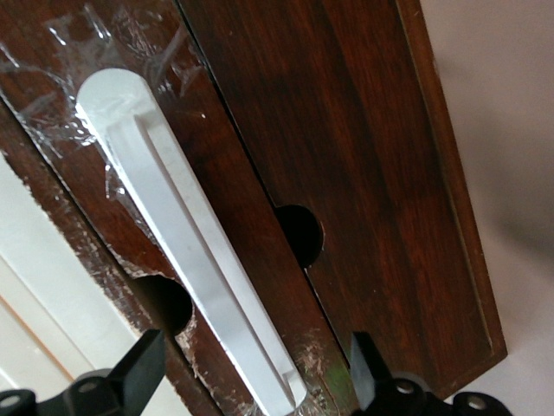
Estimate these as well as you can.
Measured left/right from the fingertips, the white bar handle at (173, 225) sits 3.7cm left.
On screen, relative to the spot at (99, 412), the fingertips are higher.
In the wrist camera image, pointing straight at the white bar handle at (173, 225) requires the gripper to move up.
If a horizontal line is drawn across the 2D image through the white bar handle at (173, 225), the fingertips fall below it.
